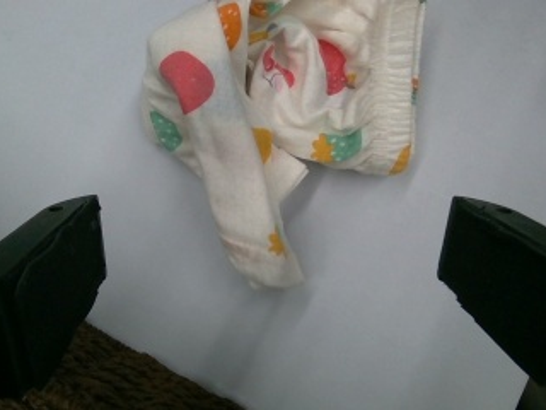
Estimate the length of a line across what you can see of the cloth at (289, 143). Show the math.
Physical size ≈ 12.8 cm
Edges: (161, 143), (413, 143)
Size in the image = 413 - 161 = 252 px
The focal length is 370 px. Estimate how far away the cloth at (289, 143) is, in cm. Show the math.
Distance = focal length × physical size / size in the image = 370 × 12.8 / 252 = 18.8 cm
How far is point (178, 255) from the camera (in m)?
0.203
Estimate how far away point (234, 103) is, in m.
0.158
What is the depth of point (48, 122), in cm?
22.1
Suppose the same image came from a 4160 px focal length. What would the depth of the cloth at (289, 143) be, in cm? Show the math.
Distance = focal length × physical size / size in the image = 4160 × 12.8 / 252 = 211.3 cm
